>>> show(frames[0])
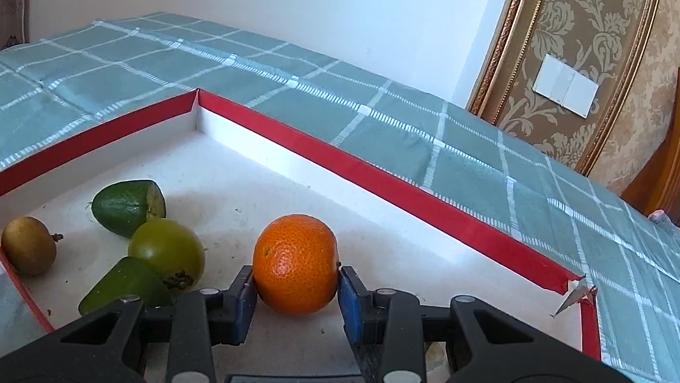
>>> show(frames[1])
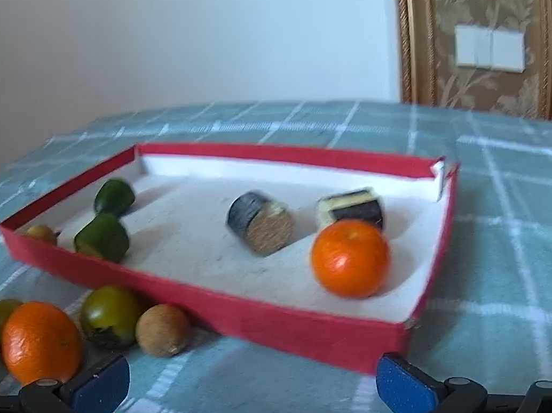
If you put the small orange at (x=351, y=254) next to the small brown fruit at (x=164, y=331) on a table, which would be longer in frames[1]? the small orange
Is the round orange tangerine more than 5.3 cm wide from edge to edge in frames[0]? no
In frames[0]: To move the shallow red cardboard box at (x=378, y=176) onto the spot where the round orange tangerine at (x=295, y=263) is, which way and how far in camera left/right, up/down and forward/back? left: 5.2 cm, then down: 3.4 cm, then back: 10.1 cm
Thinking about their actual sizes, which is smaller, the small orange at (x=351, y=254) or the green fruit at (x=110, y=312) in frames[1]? the green fruit
